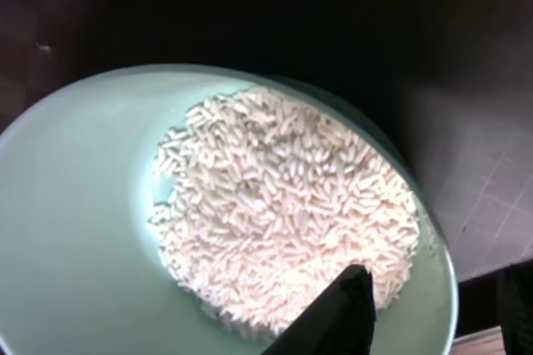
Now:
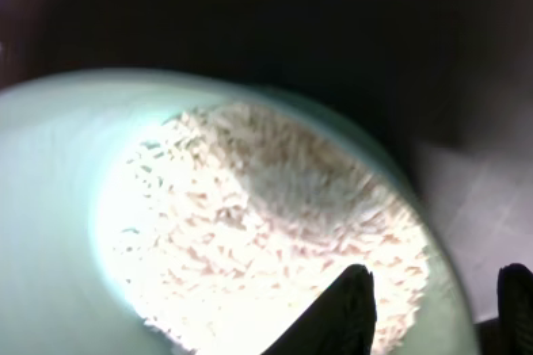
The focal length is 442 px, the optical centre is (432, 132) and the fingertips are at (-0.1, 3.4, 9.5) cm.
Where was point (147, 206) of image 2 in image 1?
[176, 182]
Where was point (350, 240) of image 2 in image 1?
[351, 204]
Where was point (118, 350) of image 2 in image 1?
[156, 306]
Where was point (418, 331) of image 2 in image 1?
[412, 286]
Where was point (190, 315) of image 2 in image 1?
[217, 275]
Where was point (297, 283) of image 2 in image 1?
[307, 242]
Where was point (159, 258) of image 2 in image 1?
[188, 227]
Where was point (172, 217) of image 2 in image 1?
[199, 190]
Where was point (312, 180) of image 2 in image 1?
[317, 155]
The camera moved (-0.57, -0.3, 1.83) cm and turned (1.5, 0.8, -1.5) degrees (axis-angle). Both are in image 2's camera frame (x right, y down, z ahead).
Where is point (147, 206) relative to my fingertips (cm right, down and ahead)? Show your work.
Match in image 1: (176, 182)
Lens distortion: small
Without the rotation = (176, 182) rotated by (-1.5, -0.8, 1.5) degrees = (165, 187)
Disparity in y = 187 - 206 = -19 px
Pixels from centre = 187 - 132 = 55 px
Depth = (focal length * move down - pixels from centre * move ahead) / disparity = (442 * (-0.3) - 55 * 1.83) / (-19) = (-132.6 - 100.65) / (-19) = -233.25 / (-19) = 12.3 cm
Right of the camera = (x - centre x) * depth / focal length = (147 - 432) * 12.3 / 442 = -7.9 cm
Down from the camera = (y - centre y) * depth / focal length = (206 - 132) * 12.3 / 442 = 2.1 cm
Offset = (right, down, depth) - fingertips = (-7.9, 2.1, 12.3) - (-0.1, 3.4, 9.5) = (-7.8, -1.3, 2.8) cm
Would the fingertips close on that exact spot? no
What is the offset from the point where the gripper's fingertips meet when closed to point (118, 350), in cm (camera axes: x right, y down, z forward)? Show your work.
Match in image 1: (156, 306)
Lens distortion: small
Without the rotation = (156, 306) rotated by (-1.5, -0.8, 1.5) degrees = (140, 314)
Disparity in y = 314 - 350 = -36 px
Pixels from centre = 314 - 132 = 182 px
Depth = (focal length * move down - pixels from centre * move ahead) / disparity = (442 * (-0.3) - 182 * 1.83) / (-36) = (-132.6 - 333.06) / (-36) = -465.66 / (-36) = 12.9 cm
Right of the camera ≈ -9.3 cm
Down from the camera ≈ 6.5 cm
Offset = (right, down, depth) - fingertips = (-9.3, 6.5, 12.9) - (-0.1, 3.4, 9.5) = (-9.2, 3.1, 3.4) cm
Would the fingertips close on that exact spot? no
